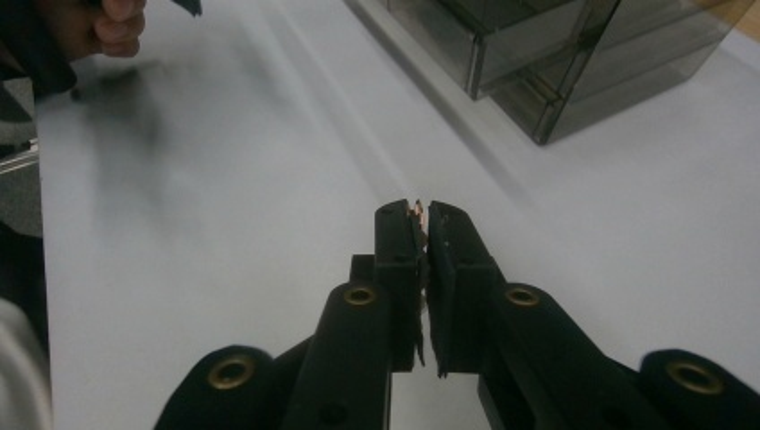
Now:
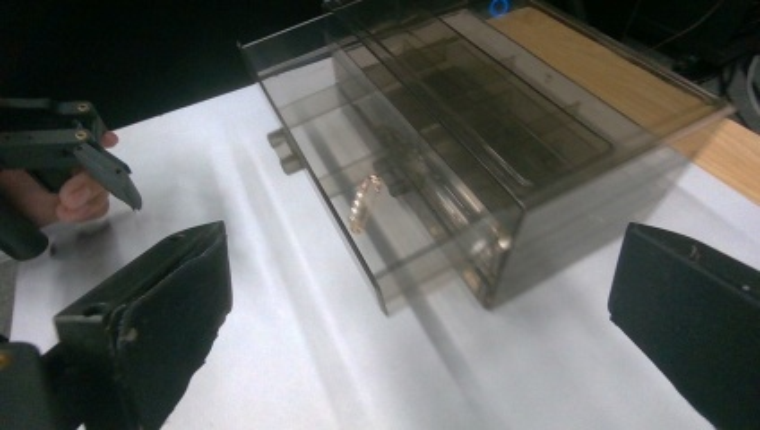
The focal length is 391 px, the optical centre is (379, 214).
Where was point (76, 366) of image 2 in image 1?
on the gripper
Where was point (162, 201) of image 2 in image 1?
[189, 53]
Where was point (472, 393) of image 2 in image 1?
[531, 214]
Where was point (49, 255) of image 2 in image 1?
[70, 98]
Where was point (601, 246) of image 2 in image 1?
[650, 94]
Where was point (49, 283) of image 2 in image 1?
[76, 125]
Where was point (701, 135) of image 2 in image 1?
out of view
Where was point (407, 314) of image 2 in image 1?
[462, 150]
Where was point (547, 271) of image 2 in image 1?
[603, 108]
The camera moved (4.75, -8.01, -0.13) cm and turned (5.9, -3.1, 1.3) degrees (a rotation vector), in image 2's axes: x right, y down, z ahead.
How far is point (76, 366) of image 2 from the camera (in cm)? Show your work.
Match in image 1: it moves with the camera, so can't triangulate
Estimated depth ≈ 5.5 cm
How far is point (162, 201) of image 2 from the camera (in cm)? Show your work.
Match in image 1: (189, 53)
Lens distortion: small
Without the rotation = (189, 53) rotated by (-5.9, 3.1, -1.3) degrees = (218, 105)
Disparity in y = 105 - 201 = -96 px
Pixels from centre = 105 - 214 = -109 px
Depth = (focal length * move down - pixels from centre * move ahead) / disparity = (391 * (-8.01) - (-109) * (-0.13)) / (-96) = (-3131.91 - 14.17) / (-96) = -3146.08 / (-96) = 32.8 cm
